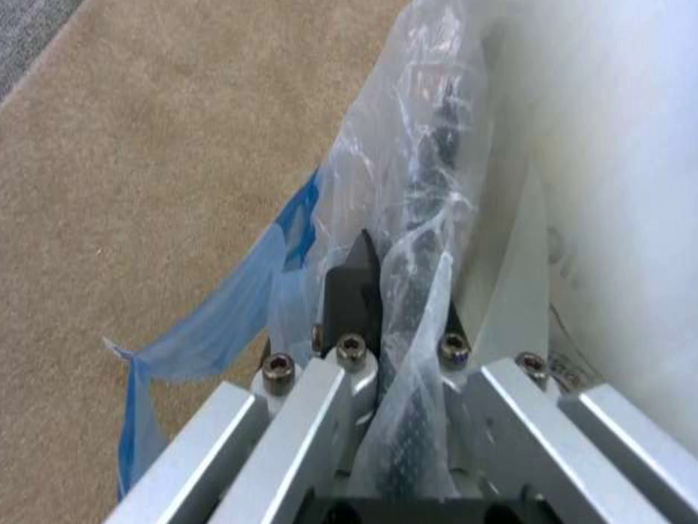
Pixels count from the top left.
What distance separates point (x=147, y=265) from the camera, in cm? 40.0 centimetres
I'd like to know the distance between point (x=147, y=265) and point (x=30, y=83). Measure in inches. 9.0 inches
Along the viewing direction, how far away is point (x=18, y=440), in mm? 315 millimetres
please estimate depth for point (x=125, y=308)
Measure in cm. 37.8 centimetres
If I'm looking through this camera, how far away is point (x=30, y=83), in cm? 43.0 centimetres
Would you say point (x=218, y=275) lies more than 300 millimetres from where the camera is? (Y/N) Y
